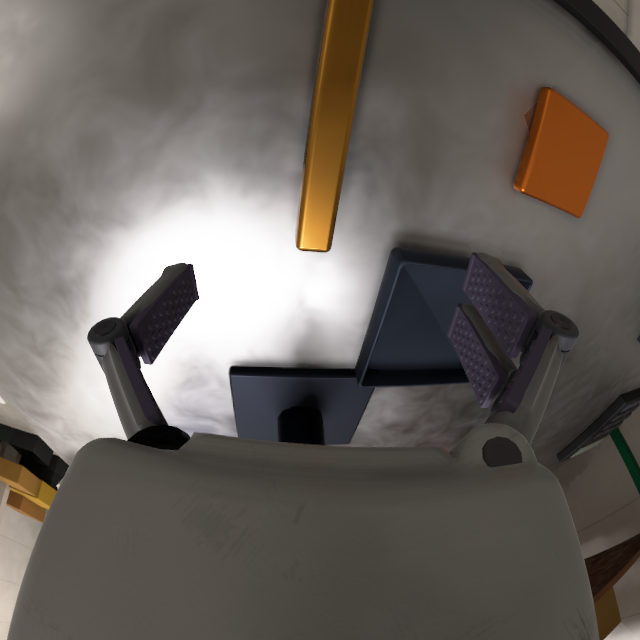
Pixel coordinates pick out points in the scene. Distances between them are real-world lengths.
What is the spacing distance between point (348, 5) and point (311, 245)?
0.457 ft

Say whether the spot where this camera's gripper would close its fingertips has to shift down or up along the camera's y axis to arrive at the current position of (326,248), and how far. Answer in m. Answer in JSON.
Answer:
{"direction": "up", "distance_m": 0.028}

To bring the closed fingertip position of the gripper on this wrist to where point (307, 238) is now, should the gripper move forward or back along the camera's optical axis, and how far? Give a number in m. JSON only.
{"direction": "forward", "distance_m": 0.042}

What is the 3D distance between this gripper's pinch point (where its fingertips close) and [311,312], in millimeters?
105

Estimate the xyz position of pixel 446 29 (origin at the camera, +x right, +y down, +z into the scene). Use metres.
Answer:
(0.074, -0.170, 0.107)

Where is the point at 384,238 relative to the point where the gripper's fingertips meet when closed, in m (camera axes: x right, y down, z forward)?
(0.041, -0.041, 0.069)

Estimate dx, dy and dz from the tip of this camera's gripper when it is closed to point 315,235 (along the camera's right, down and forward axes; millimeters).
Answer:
(-6, -34, 42)

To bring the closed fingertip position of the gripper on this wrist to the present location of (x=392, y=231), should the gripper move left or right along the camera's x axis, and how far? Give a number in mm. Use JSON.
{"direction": "right", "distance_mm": 46}

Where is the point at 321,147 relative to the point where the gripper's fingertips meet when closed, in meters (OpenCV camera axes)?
(-0.003, -0.074, 0.009)

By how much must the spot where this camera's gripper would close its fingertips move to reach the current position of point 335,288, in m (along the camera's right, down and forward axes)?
(0.008, -0.008, 0.092)

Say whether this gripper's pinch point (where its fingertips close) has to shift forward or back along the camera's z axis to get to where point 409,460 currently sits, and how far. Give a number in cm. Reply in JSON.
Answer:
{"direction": "back", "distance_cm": 8.7}

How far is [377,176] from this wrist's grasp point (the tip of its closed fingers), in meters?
0.090

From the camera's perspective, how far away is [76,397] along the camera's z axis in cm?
27.9

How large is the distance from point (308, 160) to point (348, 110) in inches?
1.35

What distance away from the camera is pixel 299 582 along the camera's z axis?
0.079ft

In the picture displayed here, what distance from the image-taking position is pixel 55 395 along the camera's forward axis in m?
0.275

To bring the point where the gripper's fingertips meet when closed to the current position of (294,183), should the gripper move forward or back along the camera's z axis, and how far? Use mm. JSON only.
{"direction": "forward", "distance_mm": 39}

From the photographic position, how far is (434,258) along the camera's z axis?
0.196 meters

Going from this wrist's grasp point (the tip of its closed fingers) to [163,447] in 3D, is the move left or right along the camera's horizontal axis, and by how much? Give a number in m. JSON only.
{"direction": "left", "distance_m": 0.036}

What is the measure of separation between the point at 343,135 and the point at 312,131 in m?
0.016
